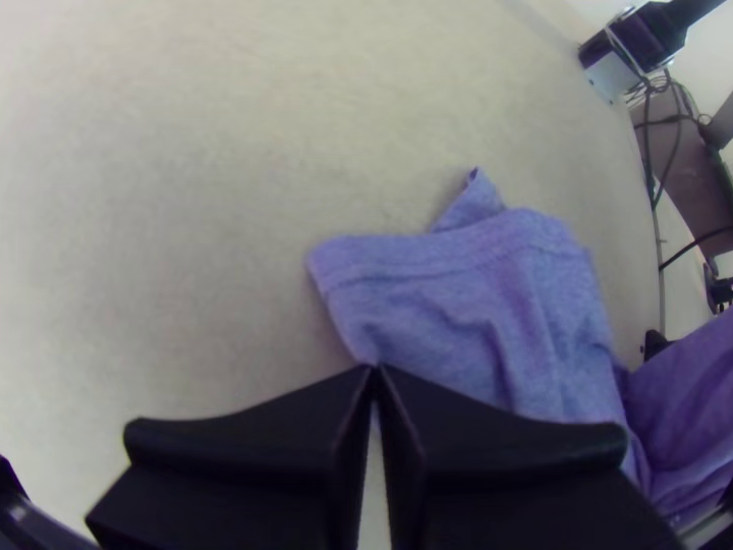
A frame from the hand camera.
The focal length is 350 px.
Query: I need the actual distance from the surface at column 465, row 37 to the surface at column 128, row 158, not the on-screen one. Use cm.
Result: 25.1
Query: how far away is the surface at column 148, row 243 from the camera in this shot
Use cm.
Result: 11.7
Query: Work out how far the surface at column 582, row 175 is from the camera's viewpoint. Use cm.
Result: 23.8
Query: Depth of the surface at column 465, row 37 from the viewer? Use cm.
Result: 22.5
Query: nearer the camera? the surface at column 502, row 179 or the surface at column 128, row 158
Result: surface at column 128, row 158
